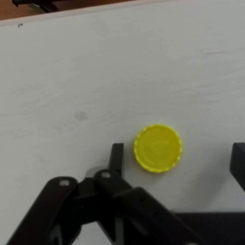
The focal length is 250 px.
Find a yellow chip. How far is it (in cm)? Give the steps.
Location: (157, 148)
Edge pixels: (133, 148), (182, 148)
Size in pixels = 182 - 133 = 49 px
Real size ≈ 3.2 cm
Distance = focal length · real size / size in pixels = 250 · 3.2 / 49 = 16.3 cm
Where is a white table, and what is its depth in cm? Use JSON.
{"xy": [16, 102], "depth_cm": 16.3}
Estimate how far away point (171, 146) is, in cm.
16.4
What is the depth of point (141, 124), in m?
0.166
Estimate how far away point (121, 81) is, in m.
0.165
